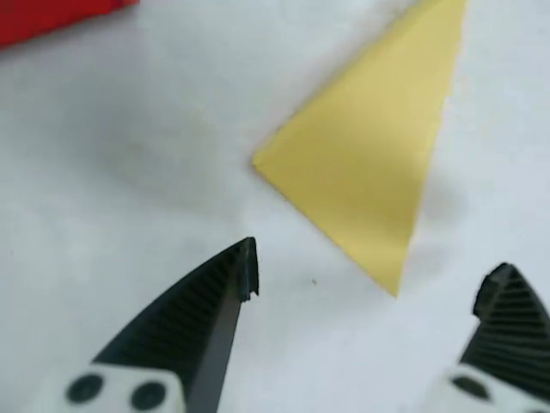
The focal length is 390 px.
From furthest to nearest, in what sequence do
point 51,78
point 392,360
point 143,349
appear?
point 392,360 > point 51,78 > point 143,349

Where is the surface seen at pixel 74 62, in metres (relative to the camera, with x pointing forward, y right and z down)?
(0.114, -0.062, -0.042)

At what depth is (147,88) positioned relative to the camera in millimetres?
116

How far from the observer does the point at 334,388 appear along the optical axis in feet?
0.565

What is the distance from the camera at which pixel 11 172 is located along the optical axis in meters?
0.132

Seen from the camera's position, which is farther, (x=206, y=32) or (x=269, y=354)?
(x=269, y=354)

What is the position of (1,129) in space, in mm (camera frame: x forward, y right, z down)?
(124, -91, -25)

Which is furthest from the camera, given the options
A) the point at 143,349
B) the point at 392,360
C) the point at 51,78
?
the point at 392,360

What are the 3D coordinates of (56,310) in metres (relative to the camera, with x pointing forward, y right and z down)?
(0.164, -0.096, 0.043)

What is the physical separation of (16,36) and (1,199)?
0.194 feet

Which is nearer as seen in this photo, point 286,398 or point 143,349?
point 143,349

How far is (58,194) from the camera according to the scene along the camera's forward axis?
0.138 m

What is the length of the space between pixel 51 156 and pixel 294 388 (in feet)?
0.447

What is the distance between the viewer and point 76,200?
140 millimetres

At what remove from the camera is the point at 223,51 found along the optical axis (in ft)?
0.359

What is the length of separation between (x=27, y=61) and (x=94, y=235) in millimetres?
63

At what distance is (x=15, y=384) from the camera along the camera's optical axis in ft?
0.624

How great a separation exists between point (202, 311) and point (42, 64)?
0.287 ft

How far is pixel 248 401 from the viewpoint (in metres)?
0.183

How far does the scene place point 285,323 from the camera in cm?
15.8

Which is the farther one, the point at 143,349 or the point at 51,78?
the point at 51,78

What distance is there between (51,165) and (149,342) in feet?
0.266

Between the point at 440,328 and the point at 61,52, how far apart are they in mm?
162
